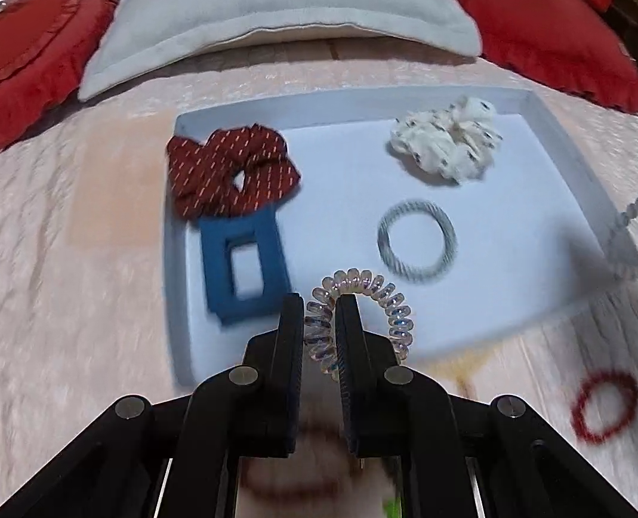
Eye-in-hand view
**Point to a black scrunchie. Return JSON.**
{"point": null}

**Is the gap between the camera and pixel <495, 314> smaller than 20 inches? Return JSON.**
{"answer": true}

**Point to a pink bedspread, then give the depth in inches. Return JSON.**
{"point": [52, 305], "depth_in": 8.3}

